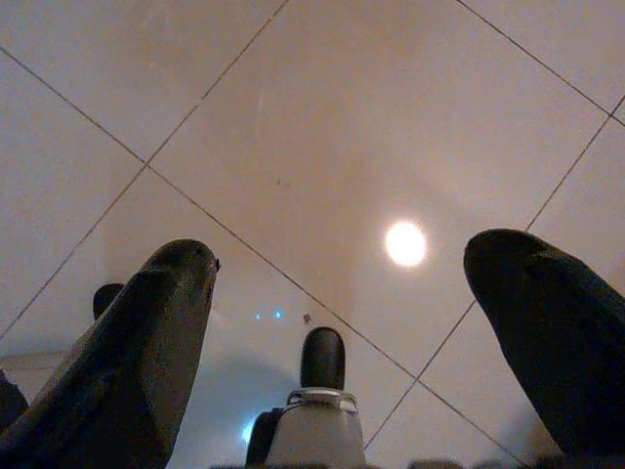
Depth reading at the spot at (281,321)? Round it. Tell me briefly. It's roughly 65 cm from the lens.
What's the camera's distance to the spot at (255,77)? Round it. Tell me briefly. Estimated at 68 cm.
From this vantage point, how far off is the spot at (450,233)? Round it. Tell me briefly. Estimated at 66 cm.
